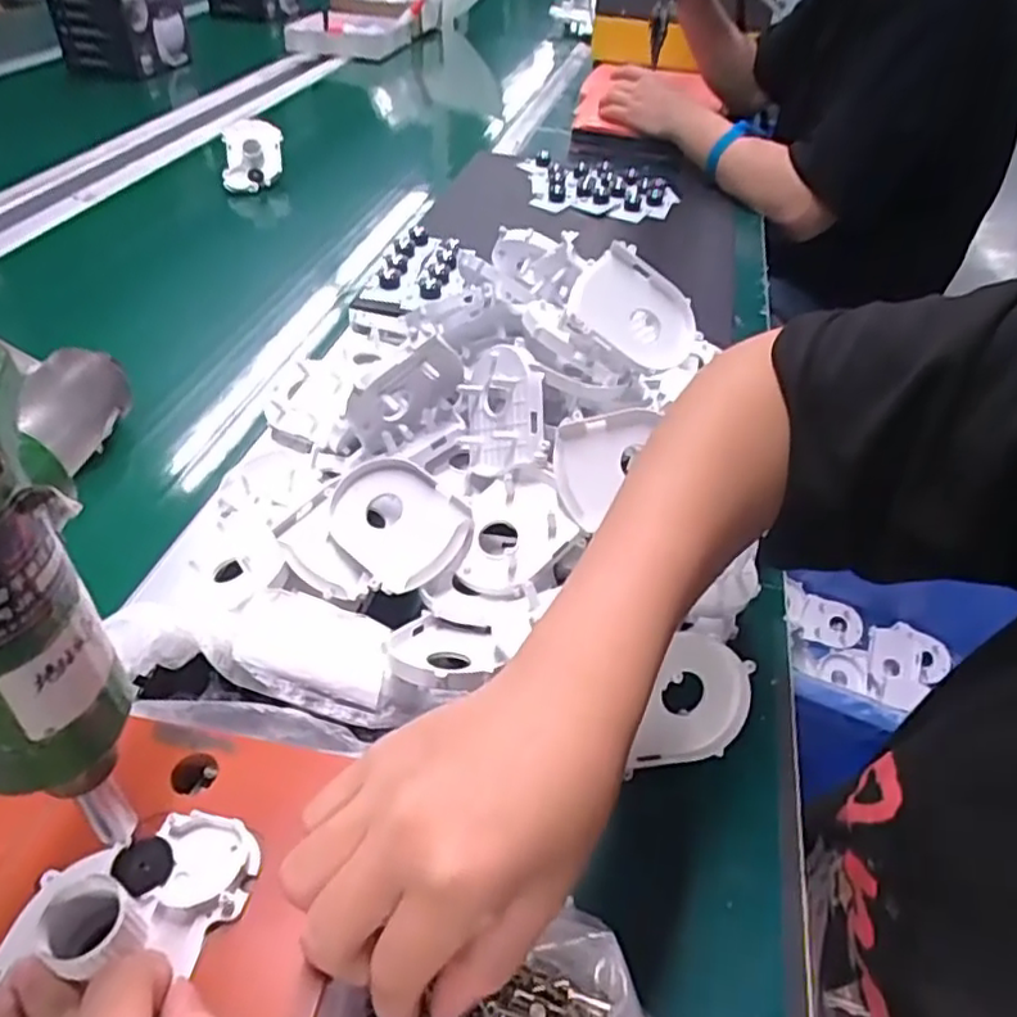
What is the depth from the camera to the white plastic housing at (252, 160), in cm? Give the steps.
Opposite edges: (252, 118), (252, 193)
Physical size across the view ≈ 9.4 cm
Apparent size = 193 − 118 = 75 px
Focal length ≈ 750 px
Depth = focal length × physical size ÷ apparent size = 750 × 9.4 ÷ 75 = 94.0 cm
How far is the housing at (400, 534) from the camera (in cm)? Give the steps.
Opposite edges: (347, 474), (443, 570)
Physical size across the view ≈ 8.2 cm
Apparent size = √((443 − 347)² + (570 − 474)²) = 136 px
Depth = focal length × physical size ÷ apparent size = 750 × 8.2 ÷ 136 = 45.2 cm
